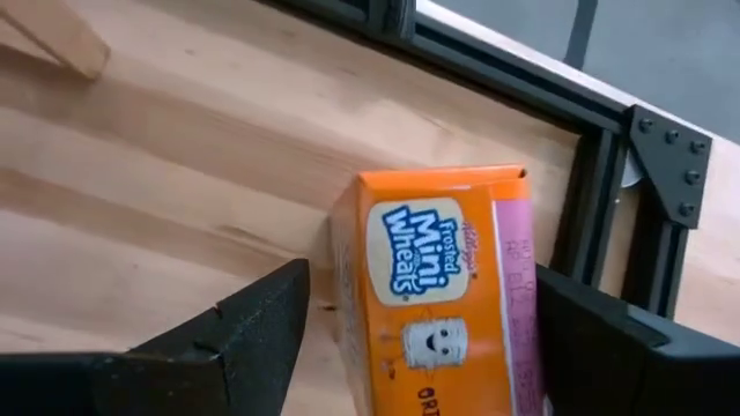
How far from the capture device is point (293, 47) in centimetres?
20.5

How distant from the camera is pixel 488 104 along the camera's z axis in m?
0.227

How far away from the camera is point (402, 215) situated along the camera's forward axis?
0.257 feet

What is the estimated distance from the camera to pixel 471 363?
0.080 metres

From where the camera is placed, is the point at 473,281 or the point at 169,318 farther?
the point at 169,318

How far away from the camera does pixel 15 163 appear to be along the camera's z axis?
173mm

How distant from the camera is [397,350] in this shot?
0.079m

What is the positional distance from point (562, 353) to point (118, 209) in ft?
0.643

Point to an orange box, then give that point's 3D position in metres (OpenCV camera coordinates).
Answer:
(445, 302), at (0.015, 0.020, 0.079)

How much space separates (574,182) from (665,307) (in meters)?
0.092

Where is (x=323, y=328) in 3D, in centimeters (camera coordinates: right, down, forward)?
(-2.7, 6.3, 19.7)

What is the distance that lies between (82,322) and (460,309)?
0.184 m

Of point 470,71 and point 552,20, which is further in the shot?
point 552,20

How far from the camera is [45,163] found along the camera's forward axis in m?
0.175

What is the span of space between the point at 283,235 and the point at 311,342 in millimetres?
58

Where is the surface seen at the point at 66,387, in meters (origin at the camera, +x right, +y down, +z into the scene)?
(-0.029, 0.017, 0.035)

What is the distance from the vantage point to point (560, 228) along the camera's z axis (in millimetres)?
230

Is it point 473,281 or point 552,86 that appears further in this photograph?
point 552,86
